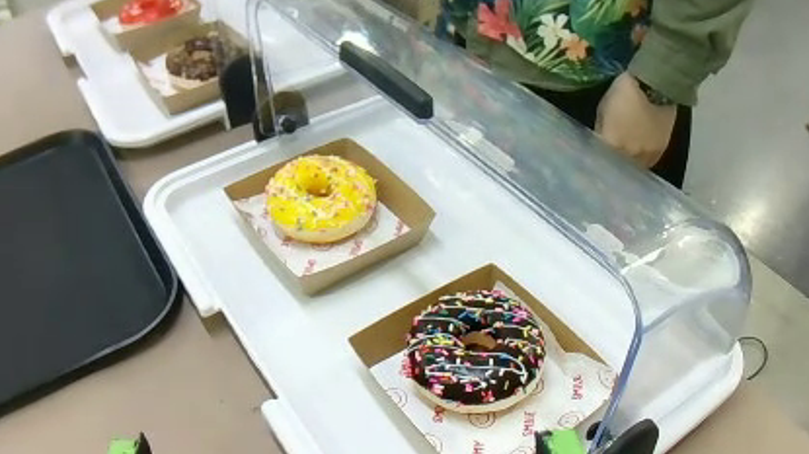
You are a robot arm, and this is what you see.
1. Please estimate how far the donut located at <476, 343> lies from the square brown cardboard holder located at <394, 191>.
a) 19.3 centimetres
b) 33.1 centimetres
a
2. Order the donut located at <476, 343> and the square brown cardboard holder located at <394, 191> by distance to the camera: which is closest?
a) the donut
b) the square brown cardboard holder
a
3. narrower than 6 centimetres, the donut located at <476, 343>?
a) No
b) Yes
a
